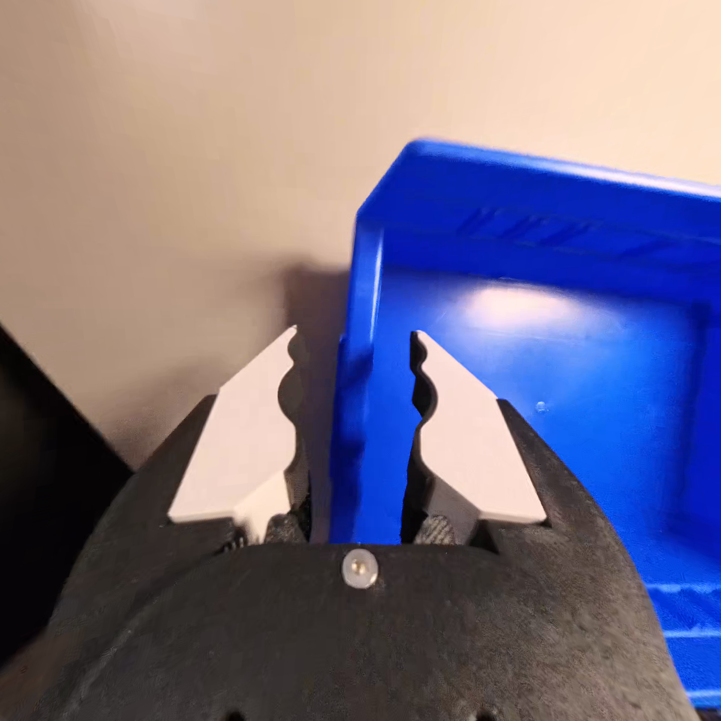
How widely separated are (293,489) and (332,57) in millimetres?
259

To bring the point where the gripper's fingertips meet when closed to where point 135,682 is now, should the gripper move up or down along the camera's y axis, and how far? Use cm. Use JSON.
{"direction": "down", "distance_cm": 5.5}

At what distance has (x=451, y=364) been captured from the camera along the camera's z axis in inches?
4.34

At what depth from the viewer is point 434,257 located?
7.47 inches

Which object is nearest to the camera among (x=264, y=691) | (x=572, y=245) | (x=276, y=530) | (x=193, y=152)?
(x=264, y=691)

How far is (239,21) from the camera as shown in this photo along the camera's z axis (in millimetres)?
189

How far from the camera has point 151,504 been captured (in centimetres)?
6.3

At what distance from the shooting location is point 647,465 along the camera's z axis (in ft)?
0.751

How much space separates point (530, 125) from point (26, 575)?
484 mm

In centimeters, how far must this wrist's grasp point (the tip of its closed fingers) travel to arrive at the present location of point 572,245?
12.6

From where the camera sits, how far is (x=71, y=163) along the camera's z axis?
0.185 meters

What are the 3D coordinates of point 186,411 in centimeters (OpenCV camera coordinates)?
(-11.6, 3.4, 20.2)

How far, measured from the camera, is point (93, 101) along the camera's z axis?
0.604 ft

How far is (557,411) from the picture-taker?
0.721 ft

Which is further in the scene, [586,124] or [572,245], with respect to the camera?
[586,124]

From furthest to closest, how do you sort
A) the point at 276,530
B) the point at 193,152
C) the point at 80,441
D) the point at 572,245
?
the point at 80,441
the point at 193,152
the point at 572,245
the point at 276,530

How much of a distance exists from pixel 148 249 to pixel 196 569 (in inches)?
8.21

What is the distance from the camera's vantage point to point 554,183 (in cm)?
11.5

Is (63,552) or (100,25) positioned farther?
(63,552)

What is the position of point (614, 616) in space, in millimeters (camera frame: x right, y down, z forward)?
(41, 42, 49)

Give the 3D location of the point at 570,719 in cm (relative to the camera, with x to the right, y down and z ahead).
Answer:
(2.6, 4.4, 3.7)

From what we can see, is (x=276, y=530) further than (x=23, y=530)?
No

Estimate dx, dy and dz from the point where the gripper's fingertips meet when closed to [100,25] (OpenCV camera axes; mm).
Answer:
(-155, -188, 28)

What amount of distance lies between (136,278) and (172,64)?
13.3 centimetres

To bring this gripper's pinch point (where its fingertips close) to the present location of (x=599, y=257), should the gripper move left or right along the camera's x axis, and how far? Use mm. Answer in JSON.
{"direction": "right", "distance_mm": 140}

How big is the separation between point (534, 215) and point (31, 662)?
46.8cm

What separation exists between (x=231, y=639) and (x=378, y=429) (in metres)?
0.167
